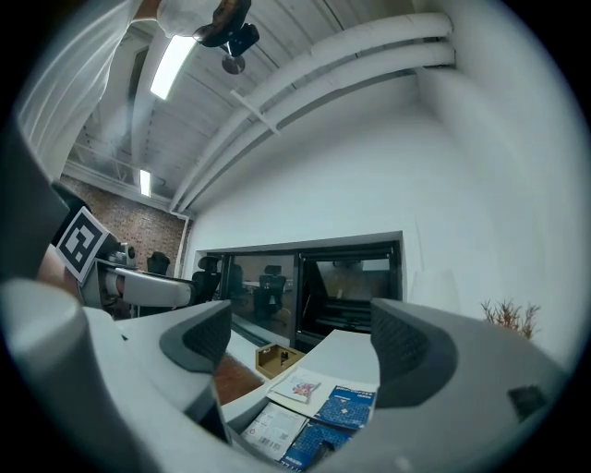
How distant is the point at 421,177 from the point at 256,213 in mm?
1553

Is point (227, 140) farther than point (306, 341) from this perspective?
Yes

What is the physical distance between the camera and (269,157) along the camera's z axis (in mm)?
1735

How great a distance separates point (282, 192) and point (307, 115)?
2.763 ft

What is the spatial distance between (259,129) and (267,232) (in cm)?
100.9

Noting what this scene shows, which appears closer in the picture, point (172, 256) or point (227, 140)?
point (227, 140)

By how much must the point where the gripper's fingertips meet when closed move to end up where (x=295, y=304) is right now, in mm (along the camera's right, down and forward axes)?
(-10, 649, 1142)

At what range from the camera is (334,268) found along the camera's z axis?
1.370 meters

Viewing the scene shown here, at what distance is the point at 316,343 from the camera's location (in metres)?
1.041

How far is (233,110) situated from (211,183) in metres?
1.440

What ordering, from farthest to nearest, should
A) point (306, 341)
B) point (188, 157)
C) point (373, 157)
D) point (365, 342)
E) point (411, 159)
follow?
point (188, 157), point (306, 341), point (373, 157), point (411, 159), point (365, 342)

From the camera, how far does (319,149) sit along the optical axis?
48.95 inches

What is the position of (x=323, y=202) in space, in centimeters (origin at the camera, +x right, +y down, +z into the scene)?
(20.4, -22.9, 106.6)

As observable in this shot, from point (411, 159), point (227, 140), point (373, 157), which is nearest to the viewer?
point (411, 159)

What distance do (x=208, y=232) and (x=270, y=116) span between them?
2.253m

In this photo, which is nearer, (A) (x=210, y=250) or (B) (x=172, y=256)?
(A) (x=210, y=250)

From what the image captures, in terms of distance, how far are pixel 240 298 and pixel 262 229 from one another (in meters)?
1.272

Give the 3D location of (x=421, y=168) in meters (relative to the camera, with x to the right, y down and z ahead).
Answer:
(0.809, -0.414, 0.679)

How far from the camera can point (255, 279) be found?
1.809m

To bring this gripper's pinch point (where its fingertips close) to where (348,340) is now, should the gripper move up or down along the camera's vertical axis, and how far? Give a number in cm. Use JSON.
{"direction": "down", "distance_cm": 51.3}

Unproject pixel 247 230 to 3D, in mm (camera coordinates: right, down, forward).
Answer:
(-587, -16, 1577)

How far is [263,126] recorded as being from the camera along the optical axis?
108.4 cm

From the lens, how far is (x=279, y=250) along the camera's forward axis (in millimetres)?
1618

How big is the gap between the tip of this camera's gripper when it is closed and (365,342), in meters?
0.757

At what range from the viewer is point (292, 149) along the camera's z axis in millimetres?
1506

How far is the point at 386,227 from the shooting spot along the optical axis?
75.4cm

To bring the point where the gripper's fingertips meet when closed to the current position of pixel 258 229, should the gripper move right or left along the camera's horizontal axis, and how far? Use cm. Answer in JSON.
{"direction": "left", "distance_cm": 42.1}
